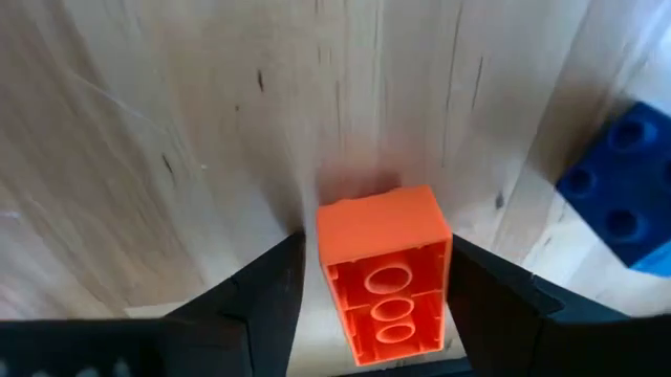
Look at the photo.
Query: If the camera rolled a half turn around its lens axis, which side of the image would the blue block at column 615, row 184 be on, left or right? Format: JSON
Result: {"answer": "left"}
Query: From the camera's view, which side of the orange block at column 383, row 231 faces away from the blue block at column 615, row 184, left or right, so a sideways reach there won't hit the blue block at column 615, row 184? Format: JSON
Result: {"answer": "left"}
